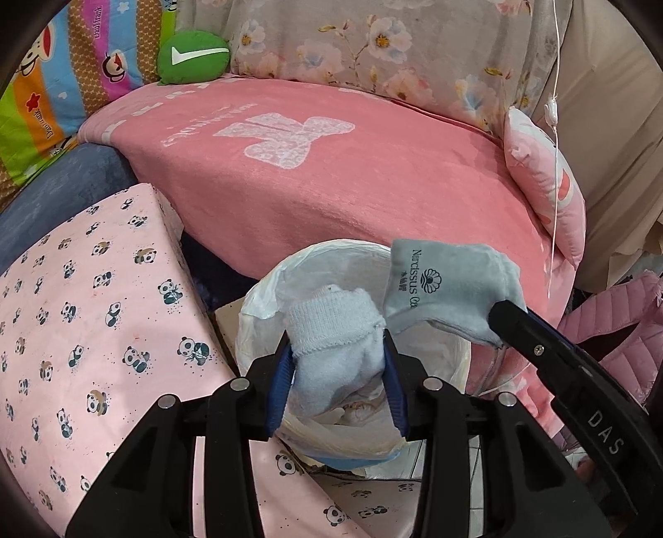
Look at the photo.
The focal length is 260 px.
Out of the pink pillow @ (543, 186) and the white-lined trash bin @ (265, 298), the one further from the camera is the pink pillow.
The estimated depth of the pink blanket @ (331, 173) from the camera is 36.8 cm.
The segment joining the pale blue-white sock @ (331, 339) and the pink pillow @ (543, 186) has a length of 59.4 cm.
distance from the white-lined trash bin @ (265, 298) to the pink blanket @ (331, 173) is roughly 22.3 cm
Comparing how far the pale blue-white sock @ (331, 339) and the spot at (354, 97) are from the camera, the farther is the spot at (354, 97).
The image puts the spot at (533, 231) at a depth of 39.7 cm.
